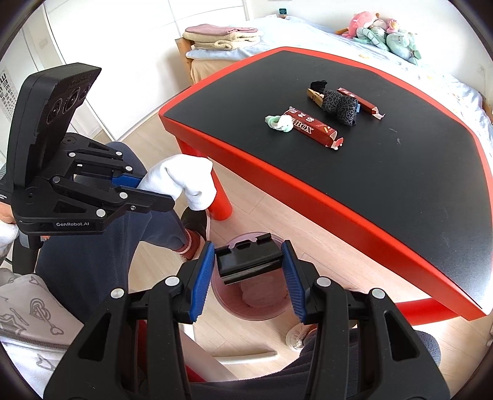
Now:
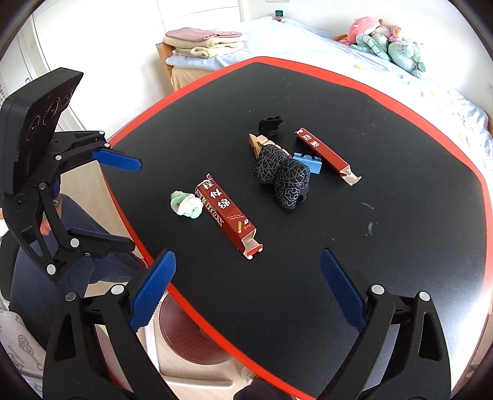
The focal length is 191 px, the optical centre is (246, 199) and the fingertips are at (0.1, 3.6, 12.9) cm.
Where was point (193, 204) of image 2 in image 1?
[287, 121]
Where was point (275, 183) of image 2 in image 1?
[338, 110]
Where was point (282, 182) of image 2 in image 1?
[343, 108]
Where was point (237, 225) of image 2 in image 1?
[324, 129]
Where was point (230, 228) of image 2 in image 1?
[319, 131]
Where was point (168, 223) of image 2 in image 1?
[264, 138]
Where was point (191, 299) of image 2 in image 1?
[303, 178]
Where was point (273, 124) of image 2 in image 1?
[322, 84]
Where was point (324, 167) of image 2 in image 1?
[360, 108]
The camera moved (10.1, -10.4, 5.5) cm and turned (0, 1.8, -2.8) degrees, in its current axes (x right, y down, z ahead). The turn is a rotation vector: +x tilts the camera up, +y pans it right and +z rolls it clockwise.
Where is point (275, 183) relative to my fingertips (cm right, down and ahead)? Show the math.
Same point in image 1: (338, 110)
Lens distortion: too large to triangulate
Depth by eye ≈ 17.3 cm
Right of the camera = (x - centre x) · depth / focal length = (275 - 246) · 17.3 / 191 = 2.6 cm
Down from the camera = (y - centre y) · depth / focal length = (183 - 199) · 17.3 / 191 = -1.4 cm
Offset = (right, down, depth) - fingertips = (2.6, -1.4, 17.3) - (0.1, 3.6, 12.9) = (2.5, -5.0, 4.4) cm
Between the fingers? no
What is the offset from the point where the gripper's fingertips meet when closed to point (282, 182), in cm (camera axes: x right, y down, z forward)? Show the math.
Same point in image 1: (343, 108)
Lens distortion: too large to triangulate
Depth by eye ≈ 16.3 cm
Right of the camera = (x - centre x) · depth / focal length = (282 - 246) · 16.3 / 191 = 3.1 cm
Down from the camera = (y - centre y) · depth / focal length = (182 - 199) · 16.3 / 191 = -1.5 cm
Offset = (right, down, depth) - fingertips = (3.1, -1.5, 16.3) - (0.1, 3.6, 12.9) = (3.0, -5.1, 3.4) cm
Between the fingers? no
